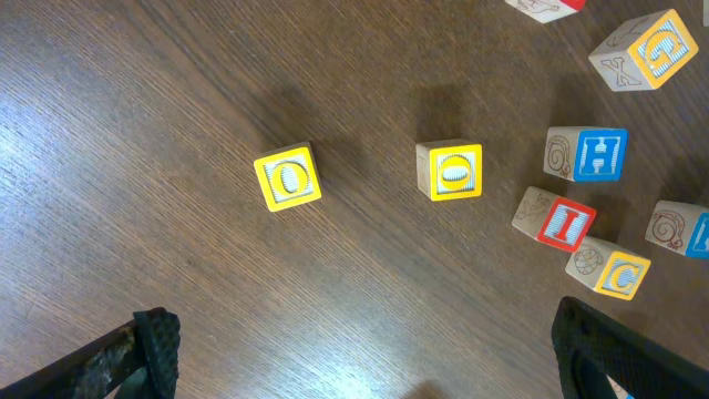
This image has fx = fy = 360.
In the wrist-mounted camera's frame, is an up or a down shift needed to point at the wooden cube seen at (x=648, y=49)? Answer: up
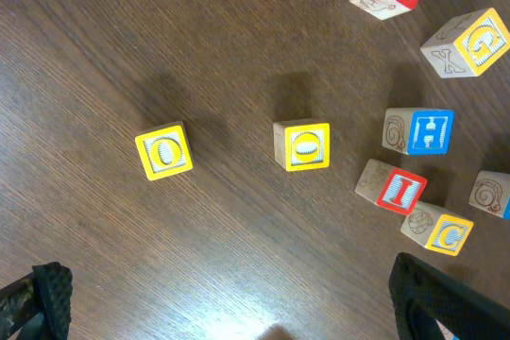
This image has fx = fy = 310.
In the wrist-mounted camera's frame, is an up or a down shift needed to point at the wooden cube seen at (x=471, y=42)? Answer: up
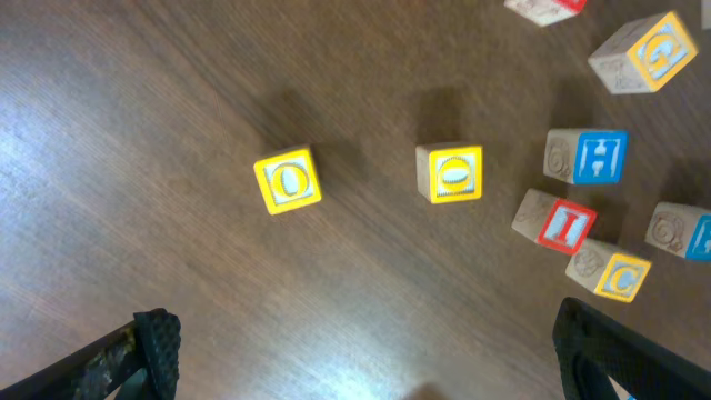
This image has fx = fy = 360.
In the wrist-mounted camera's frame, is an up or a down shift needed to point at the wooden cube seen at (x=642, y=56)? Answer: up
